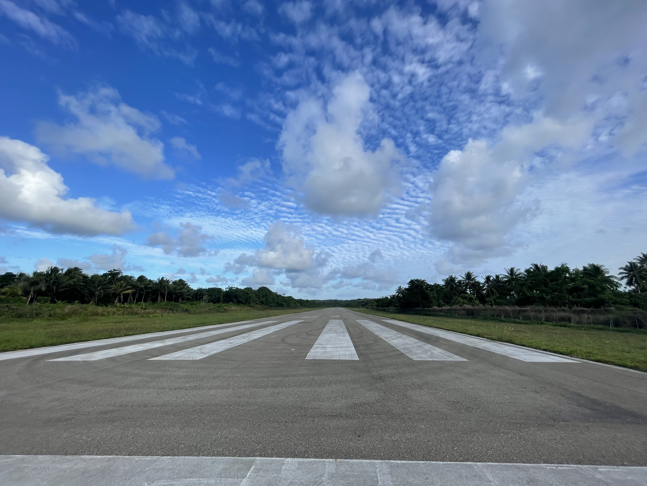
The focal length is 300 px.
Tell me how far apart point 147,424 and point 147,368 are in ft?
12.1

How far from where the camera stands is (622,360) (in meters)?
8.06

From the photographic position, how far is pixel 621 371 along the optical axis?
6.79 meters

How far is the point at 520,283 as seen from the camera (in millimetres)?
66125

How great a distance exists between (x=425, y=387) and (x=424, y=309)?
7180 cm

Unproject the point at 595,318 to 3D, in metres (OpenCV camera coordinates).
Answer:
(25.04, 6.91, 27.52)

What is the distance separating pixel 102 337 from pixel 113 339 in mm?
1185

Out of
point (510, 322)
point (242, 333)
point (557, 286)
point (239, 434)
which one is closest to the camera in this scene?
point (239, 434)

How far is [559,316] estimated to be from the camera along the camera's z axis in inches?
1227

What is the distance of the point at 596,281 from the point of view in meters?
45.0

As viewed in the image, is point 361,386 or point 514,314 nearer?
point 361,386

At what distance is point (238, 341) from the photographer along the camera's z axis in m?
12.0

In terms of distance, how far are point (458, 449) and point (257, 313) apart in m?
55.9

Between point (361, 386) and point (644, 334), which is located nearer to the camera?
point (361, 386)

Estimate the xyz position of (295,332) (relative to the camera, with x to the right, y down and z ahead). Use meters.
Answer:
(-1.50, 4.82, 16.09)

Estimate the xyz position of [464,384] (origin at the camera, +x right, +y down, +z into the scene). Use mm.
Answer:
(2638, 2647, 5602)

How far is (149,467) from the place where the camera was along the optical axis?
2.81 m

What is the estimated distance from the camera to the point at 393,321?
95.9 feet

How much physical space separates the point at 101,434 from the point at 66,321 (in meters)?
30.5

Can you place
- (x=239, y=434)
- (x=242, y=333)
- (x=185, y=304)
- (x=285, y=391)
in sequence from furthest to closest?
(x=185, y=304) → (x=242, y=333) → (x=285, y=391) → (x=239, y=434)

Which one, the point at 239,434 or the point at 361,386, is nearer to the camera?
the point at 239,434

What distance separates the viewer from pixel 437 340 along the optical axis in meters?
12.6

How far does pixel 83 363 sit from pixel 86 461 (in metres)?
5.98
